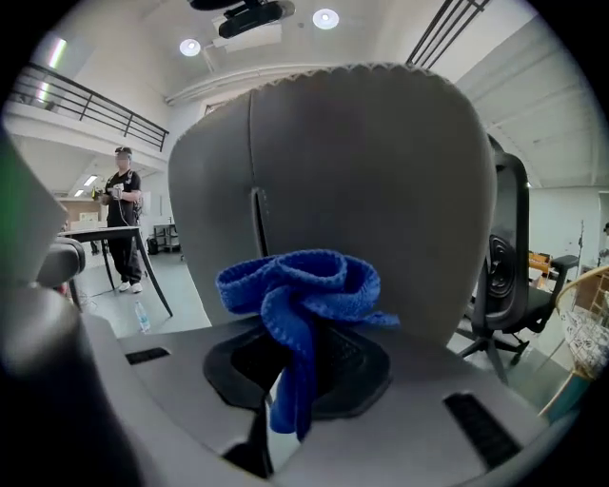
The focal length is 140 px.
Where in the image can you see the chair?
(362, 161)

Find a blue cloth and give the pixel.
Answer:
(297, 284)

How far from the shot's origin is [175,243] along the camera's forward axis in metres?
3.160
